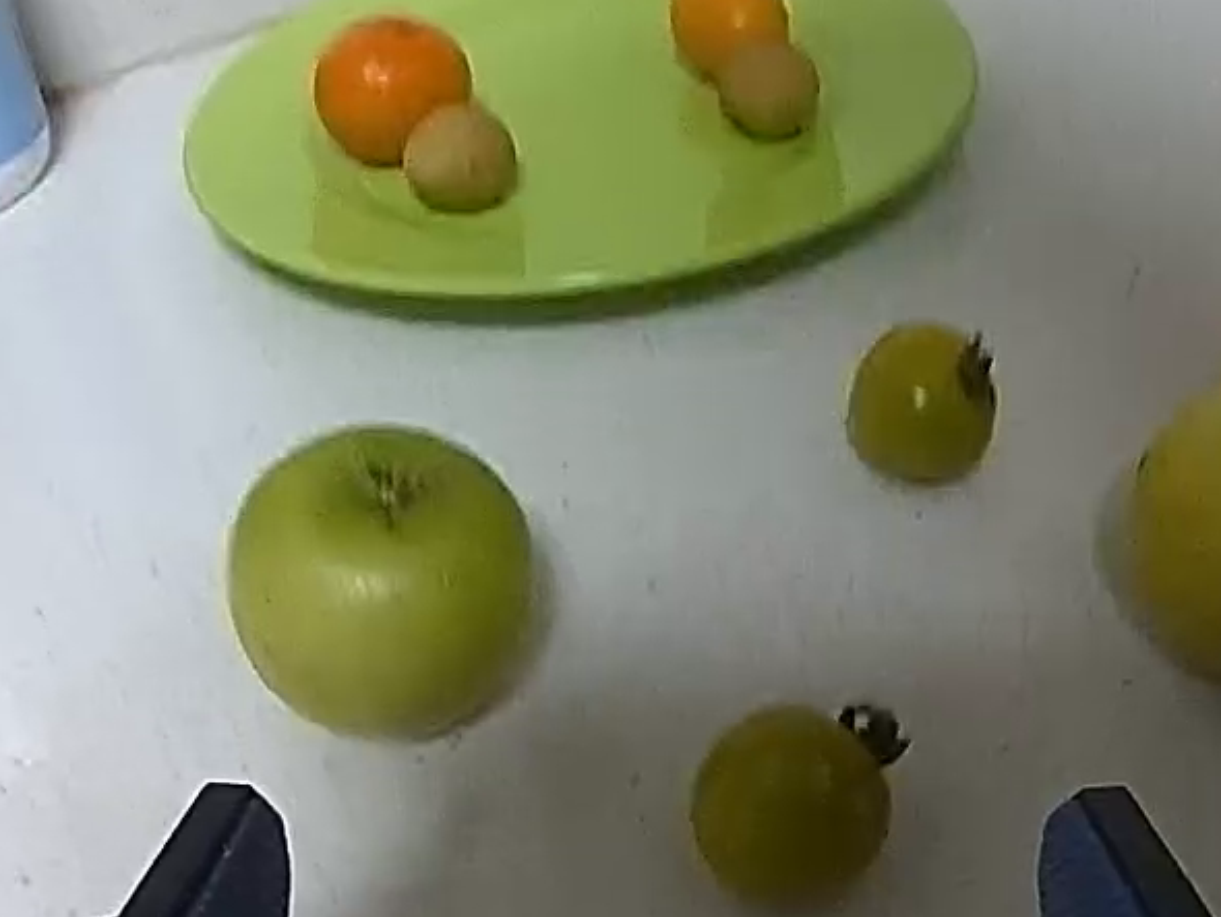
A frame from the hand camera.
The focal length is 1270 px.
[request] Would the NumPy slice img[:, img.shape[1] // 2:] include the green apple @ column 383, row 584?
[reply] no
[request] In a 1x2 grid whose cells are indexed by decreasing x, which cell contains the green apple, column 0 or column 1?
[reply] column 1
